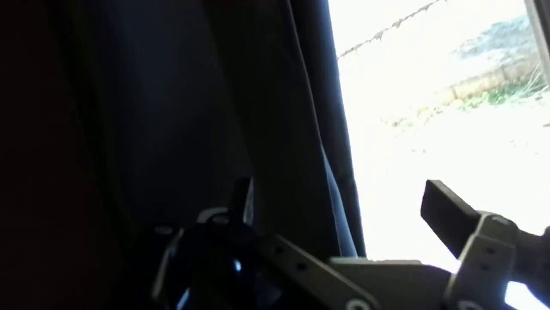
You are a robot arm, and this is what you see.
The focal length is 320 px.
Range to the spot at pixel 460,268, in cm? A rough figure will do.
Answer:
About 8 centimeters.
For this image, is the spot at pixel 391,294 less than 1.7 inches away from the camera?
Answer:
No.
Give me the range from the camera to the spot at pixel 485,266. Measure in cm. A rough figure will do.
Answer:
About 8 centimeters.
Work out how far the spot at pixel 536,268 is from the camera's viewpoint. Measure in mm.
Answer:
About 112 millimeters.
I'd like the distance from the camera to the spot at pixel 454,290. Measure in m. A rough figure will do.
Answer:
About 0.07 meters.
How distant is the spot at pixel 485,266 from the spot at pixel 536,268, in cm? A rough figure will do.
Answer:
About 5 centimeters.
